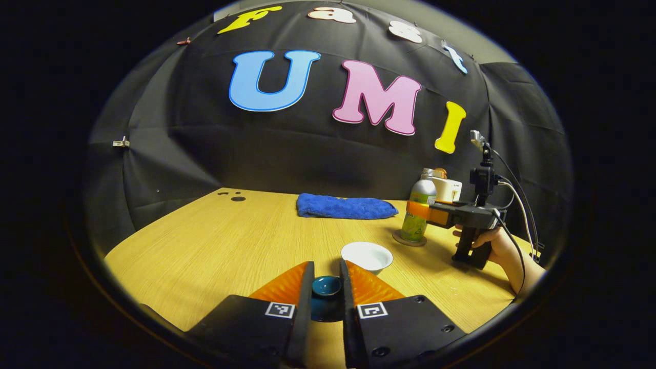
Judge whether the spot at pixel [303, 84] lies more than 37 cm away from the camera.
Yes.

